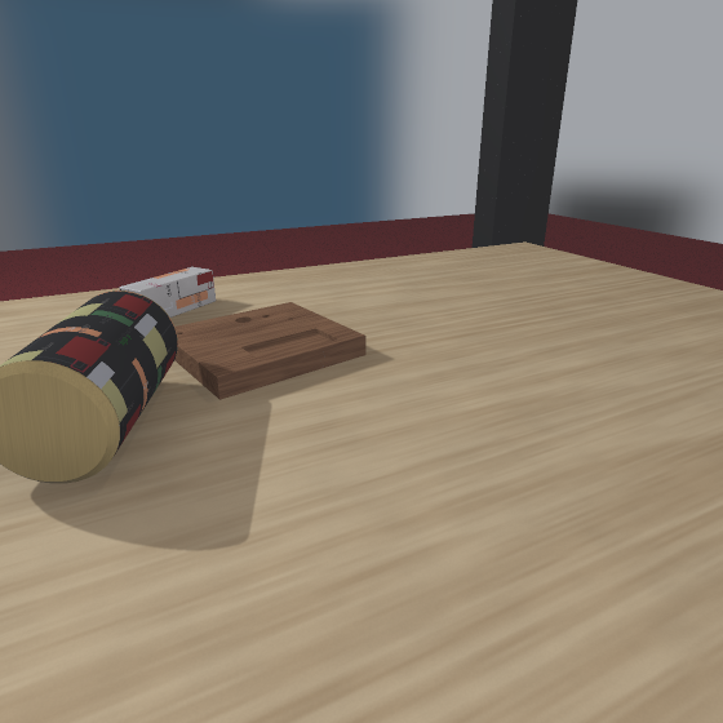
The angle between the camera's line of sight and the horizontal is 24 deg.
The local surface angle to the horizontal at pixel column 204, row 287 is 90 deg.
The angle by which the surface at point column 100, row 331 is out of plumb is 66 deg.
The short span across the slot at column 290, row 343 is 3.1 centimetres.
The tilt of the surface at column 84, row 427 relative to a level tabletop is 90 deg.
